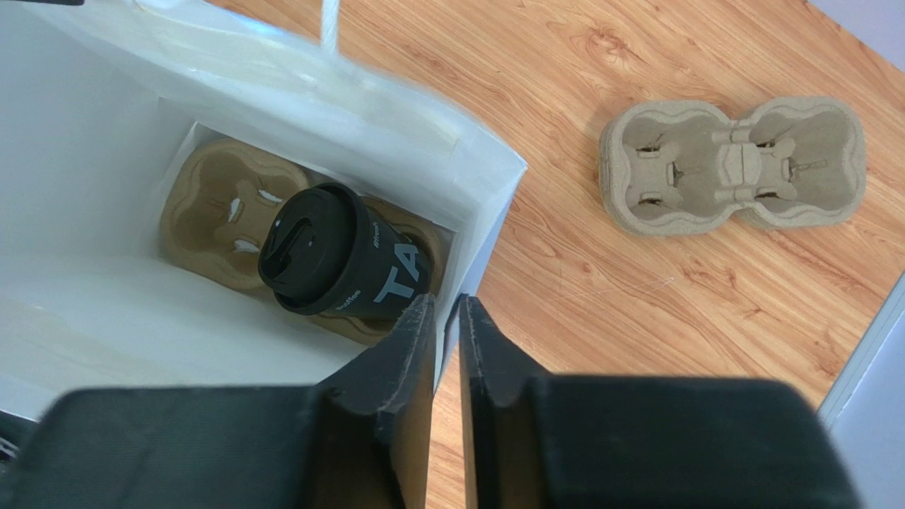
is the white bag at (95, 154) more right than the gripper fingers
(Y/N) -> N.
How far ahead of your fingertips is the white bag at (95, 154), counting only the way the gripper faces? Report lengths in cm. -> 12.9cm.
